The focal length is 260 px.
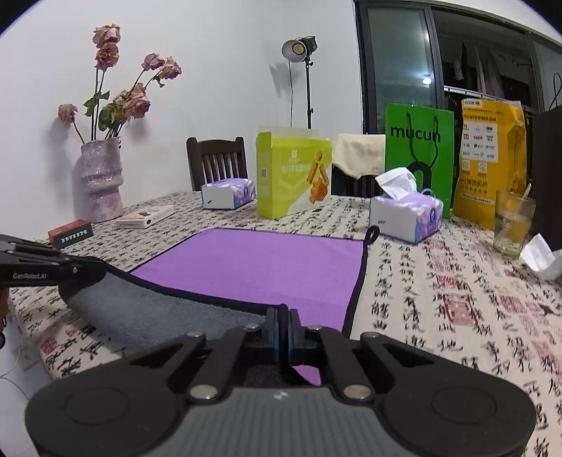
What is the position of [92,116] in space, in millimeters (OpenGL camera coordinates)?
(-527, 379, -506)

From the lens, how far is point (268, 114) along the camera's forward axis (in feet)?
5.423

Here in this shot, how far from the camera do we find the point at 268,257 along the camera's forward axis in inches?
13.90

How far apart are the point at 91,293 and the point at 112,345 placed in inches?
2.15

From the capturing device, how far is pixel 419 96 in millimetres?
1632

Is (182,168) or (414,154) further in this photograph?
(182,168)

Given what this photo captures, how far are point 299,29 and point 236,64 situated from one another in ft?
3.073

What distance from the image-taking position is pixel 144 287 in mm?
203

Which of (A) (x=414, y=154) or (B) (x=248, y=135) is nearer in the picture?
(A) (x=414, y=154)

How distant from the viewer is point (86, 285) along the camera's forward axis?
0.683 ft

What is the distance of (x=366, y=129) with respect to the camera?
187.4cm

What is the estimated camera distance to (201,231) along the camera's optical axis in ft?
1.617

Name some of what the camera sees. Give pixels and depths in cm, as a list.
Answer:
- vase [102, 179]: 59.2 cm
- red box [70, 234]: 45.4 cm

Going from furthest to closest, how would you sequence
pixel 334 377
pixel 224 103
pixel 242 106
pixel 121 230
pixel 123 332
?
pixel 242 106 → pixel 224 103 → pixel 121 230 → pixel 123 332 → pixel 334 377

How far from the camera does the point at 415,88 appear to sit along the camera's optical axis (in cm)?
161.6

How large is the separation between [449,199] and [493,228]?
0.440ft

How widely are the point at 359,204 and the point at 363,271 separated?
42.3cm

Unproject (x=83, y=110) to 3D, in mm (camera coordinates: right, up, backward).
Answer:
(-626, 450, -547)
